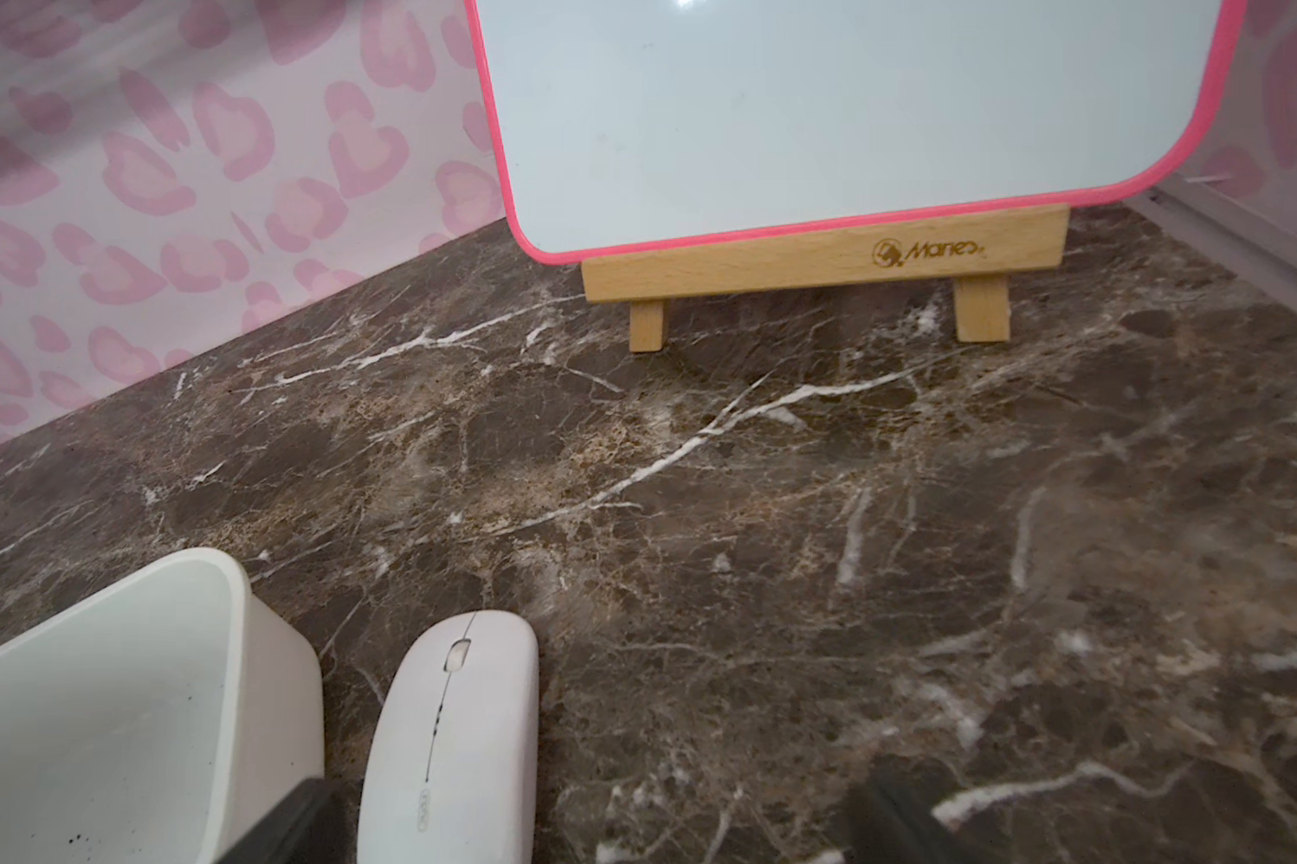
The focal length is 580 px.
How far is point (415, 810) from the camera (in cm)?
18.5
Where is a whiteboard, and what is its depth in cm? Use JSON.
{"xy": [716, 97], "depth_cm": 24.8}
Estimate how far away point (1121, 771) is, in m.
0.159
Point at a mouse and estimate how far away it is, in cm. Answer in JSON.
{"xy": [445, 829], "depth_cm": 18.0}
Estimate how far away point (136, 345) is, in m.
0.568
